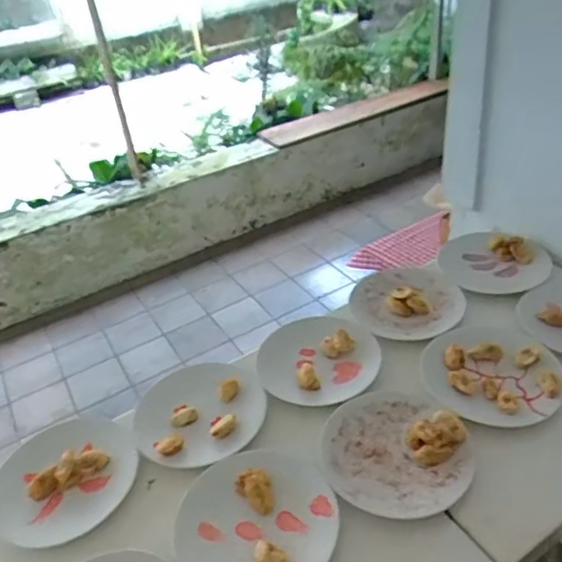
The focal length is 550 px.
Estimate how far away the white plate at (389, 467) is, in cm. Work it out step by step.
Edges: (321, 456), (474, 456)
Actual size ≈ 20.7 cm
Apparent size = 474 - 321 = 153 px
Depth = focal length * actual size / apparent size = 550 * 20.7 / 153 = 74.4 cm
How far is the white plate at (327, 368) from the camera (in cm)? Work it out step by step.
Edges: (256, 361), (382, 361)
Actual size ≈ 20.9 cm
Apparent size = 382 - 256 = 126 px
Depth = focal length * actual size / apparent size = 550 * 20.9 / 126 = 91.2 cm
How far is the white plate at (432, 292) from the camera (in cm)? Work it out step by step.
Edges: (349, 308), (466, 301)
Actual size ≈ 21.3 cm
Apparent size = sqrt((466 - 349)^2 + (308 - 301)^2) = 117 px
Depth = focal length * actual size / apparent size = 550 * 21.3 / 117 = 100.1 cm
